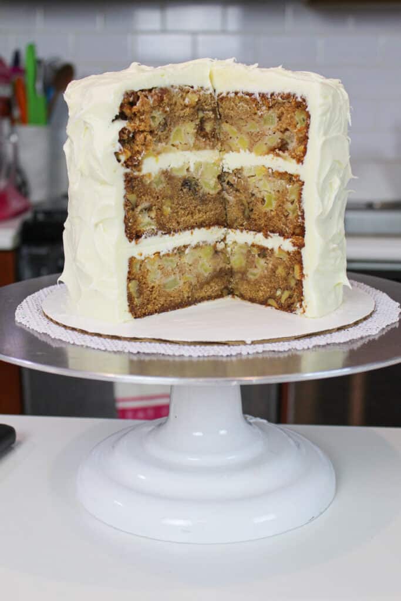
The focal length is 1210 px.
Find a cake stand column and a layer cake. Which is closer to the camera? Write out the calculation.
Cake stand column: pixel (205, 473), depth ≈ 83.4 cm
Layer cake: pixel (205, 189), depth ≈ 102.8 cm
Comparison: 83.4 < 102.8
Closer: cake stand column
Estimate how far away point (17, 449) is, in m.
0.92
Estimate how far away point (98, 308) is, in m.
0.92
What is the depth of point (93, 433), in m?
0.95
